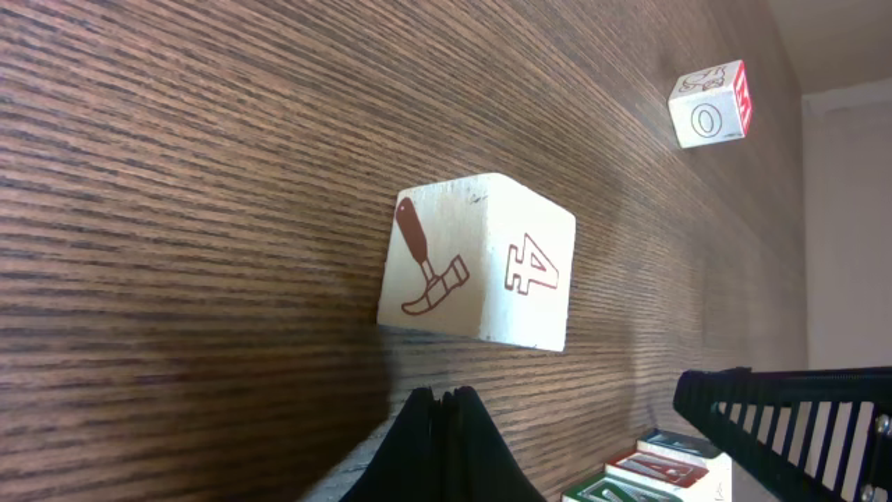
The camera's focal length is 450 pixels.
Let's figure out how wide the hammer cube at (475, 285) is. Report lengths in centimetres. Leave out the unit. 3.9
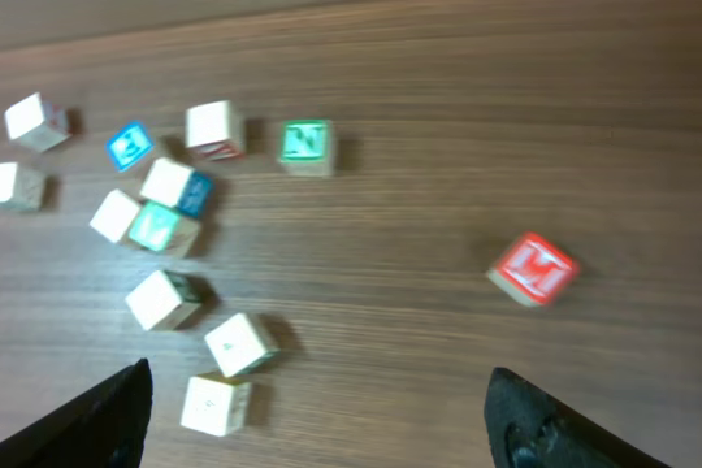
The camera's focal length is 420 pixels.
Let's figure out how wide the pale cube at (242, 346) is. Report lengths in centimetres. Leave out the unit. 3.5
